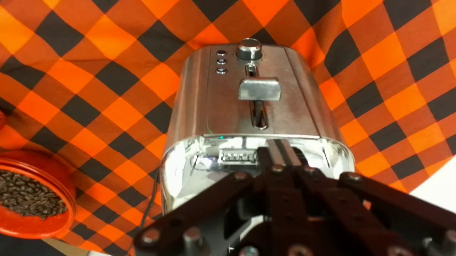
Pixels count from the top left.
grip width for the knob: 0.024 meters
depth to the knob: 0.256 meters
